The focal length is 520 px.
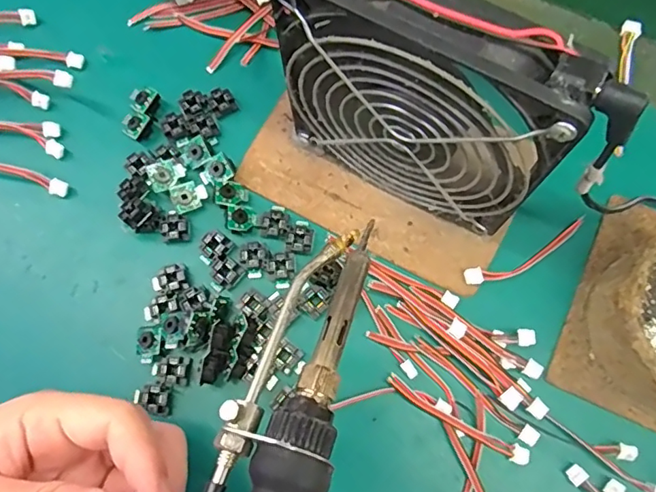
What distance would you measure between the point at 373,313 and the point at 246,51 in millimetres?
170

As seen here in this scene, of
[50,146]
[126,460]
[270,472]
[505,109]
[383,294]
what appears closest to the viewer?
[270,472]

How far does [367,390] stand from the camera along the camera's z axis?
0.839 ft

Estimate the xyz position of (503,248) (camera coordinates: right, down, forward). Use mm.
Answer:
(94, 2, 278)

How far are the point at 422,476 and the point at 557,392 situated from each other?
79mm

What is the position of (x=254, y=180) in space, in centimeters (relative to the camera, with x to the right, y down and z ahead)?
(-4.0, -3.5, 29.0)

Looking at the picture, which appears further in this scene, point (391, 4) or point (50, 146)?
point (50, 146)

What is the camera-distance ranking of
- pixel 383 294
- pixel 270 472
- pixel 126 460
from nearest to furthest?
pixel 270 472, pixel 126 460, pixel 383 294

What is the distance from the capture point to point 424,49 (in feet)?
0.57

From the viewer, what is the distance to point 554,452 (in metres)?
0.24

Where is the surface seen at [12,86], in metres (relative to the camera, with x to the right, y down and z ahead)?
(-0.175, -0.088, 0.300)

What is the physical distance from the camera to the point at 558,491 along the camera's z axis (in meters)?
0.24

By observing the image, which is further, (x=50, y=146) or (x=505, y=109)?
(x=50, y=146)

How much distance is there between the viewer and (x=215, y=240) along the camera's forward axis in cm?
27.5

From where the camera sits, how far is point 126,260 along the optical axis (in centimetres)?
28.1

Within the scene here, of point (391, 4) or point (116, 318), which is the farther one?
point (116, 318)

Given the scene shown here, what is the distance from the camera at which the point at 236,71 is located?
1.021 feet

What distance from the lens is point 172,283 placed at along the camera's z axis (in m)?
0.27

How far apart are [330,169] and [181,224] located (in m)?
0.09

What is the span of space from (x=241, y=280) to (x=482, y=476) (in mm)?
154

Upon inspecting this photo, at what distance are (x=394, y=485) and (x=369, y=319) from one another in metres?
0.08

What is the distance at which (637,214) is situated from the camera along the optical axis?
280 millimetres

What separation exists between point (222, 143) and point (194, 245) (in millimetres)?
62
